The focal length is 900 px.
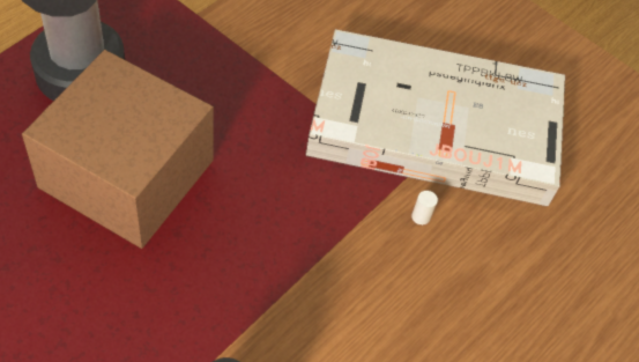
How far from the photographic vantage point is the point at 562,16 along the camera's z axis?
6.246 feet

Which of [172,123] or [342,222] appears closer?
[172,123]

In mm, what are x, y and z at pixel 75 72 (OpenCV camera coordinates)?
(-223, -100, 811)

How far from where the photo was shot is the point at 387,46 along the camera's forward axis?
0.866 m

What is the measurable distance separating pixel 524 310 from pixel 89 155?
38.1 centimetres

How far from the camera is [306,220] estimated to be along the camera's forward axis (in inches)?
31.07

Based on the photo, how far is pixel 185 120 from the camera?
0.736m

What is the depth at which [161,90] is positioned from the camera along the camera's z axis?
750mm

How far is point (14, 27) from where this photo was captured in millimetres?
1746

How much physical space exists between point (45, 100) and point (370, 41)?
0.314 metres

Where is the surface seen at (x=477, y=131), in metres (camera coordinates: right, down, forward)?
(0.142, -0.045, 0.819)

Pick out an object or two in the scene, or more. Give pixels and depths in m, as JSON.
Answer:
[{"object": "box", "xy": [440, 117], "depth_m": 0.824}, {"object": "cap", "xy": [424, 207], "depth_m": 0.776}]

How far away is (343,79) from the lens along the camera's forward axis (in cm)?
83.8

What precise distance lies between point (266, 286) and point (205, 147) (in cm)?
13.3

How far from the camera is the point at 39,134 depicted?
71.3cm

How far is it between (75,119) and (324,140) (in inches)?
8.62
